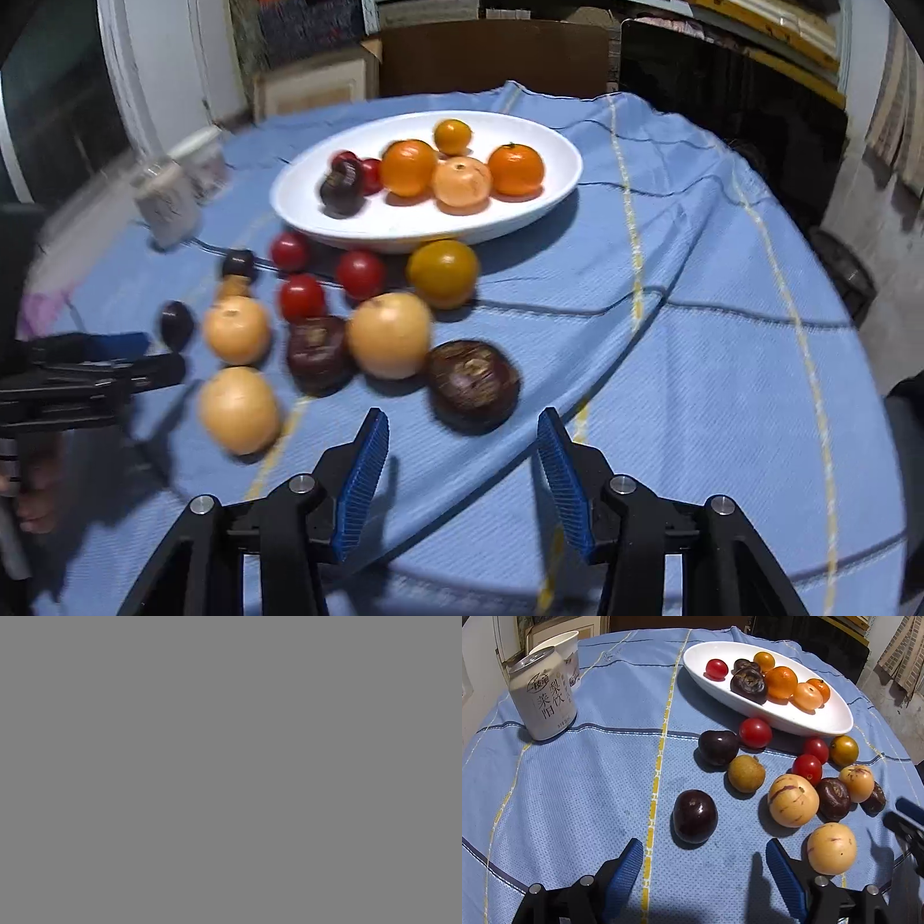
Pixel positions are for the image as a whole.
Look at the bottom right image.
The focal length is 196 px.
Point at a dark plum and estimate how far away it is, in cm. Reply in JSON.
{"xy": [695, 816], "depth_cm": 11.0}
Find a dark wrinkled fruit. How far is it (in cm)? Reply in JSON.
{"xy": [749, 684], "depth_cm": 18.7}
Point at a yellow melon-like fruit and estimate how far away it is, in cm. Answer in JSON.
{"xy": [832, 848], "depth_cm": 10.7}
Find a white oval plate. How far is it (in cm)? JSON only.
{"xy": [828, 721], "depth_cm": 22.6}
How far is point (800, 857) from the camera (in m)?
0.131
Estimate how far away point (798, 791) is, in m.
0.120
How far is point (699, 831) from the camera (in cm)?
11.2
